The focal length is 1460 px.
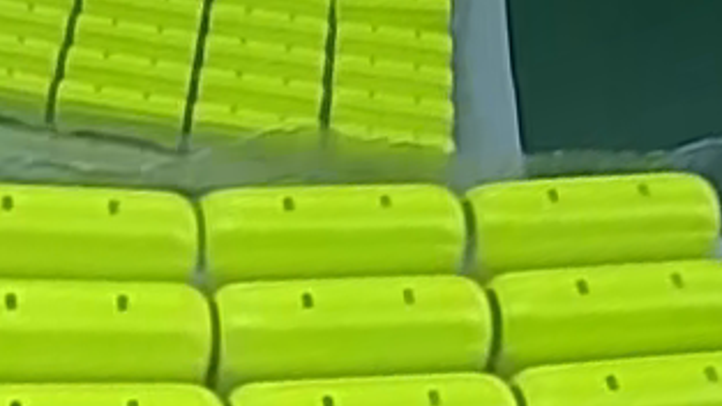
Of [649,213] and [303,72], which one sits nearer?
[649,213]

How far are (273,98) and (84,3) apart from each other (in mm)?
144

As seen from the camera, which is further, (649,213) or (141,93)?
(141,93)

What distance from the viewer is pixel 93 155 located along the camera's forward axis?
2.860 ft

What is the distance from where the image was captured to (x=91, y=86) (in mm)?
879

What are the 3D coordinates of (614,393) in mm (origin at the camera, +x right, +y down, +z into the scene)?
(68, 51, 396)

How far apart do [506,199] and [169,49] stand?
20.32 inches

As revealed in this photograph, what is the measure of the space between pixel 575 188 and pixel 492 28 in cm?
58.2

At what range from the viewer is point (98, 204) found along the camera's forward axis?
399mm

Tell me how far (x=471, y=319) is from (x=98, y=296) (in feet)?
0.34

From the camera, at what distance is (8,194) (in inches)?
15.38

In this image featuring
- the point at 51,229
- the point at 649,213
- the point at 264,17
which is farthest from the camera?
the point at 264,17

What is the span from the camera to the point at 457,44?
0.97 m

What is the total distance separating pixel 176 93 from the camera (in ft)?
2.92

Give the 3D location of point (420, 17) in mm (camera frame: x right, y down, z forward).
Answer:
(40, -124, 977)

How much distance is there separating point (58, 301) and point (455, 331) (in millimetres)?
110

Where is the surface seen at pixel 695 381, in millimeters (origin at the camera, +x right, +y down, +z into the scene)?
(91, 49, 400)

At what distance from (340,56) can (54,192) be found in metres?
0.56

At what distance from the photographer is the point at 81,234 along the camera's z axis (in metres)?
0.40

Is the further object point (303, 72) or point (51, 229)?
point (303, 72)

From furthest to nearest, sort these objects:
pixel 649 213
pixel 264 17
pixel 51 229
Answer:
pixel 264 17 > pixel 649 213 > pixel 51 229

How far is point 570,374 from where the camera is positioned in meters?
0.40

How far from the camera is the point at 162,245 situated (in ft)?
1.32
